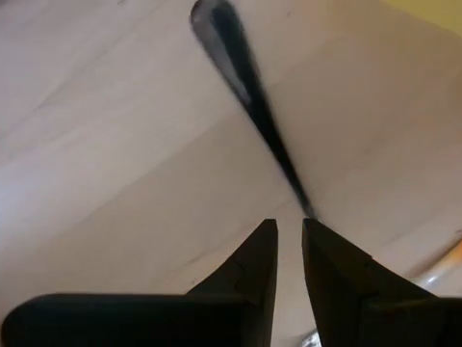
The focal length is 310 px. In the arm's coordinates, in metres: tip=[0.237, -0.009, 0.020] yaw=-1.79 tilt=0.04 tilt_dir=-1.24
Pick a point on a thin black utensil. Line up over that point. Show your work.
Thin black utensil: pixel (214, 18)
Going straight down, the gripper lands at: (278, 193)
Error right in the image ≈ -0.025 m
Error up in the image ≈ 0.072 m
Image right, in the arm's axes = (cos(yaw), sin(yaw)) = (cos(-1.79), sin(-1.79)) = (-0.217, -0.976)
Image up, in the arm's axes = (-sin(yaw), cos(yaw)) = (0.976, -0.217)
Move = error right · image right + error up · image up = -0.025 · (-0.217, -0.976) + 0.072 · (0.976, -0.217) = (0.076, 0.009) m
Goal = tip + move = (0.237, -0.009) + (0.076, 0.009) = (0.313, 0.000) m
Distance to move = √(0.076² + 0.009²) = 0.077 m
Lined up before the move (within 0.02 m)? 0.077 ≥ 0.02, so no
